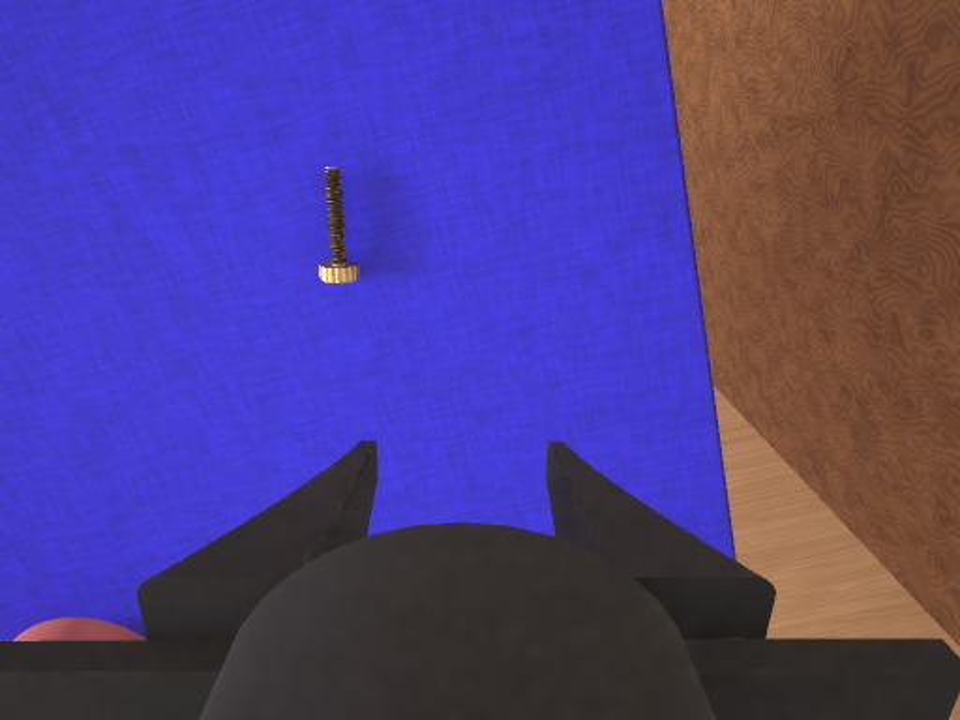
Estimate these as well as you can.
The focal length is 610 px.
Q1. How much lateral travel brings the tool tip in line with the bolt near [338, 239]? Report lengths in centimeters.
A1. left by 4.5 centimeters

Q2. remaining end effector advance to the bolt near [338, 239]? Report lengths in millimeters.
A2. ~98 millimeters

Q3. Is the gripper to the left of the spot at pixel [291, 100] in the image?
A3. no

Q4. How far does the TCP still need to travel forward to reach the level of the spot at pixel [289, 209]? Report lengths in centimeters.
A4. ~10.7 centimeters

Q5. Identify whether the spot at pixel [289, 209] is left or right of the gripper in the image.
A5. left

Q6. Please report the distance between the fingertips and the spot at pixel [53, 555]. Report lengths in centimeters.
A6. ~24.3 centimeters

